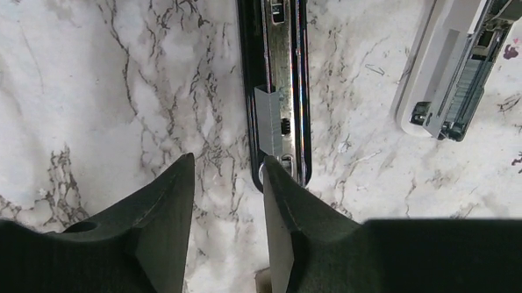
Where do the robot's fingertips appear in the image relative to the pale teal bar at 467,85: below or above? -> below
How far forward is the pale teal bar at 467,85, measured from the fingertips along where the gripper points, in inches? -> about 1.6 in
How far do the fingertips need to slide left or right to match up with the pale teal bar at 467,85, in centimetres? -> right by 11.8 cm
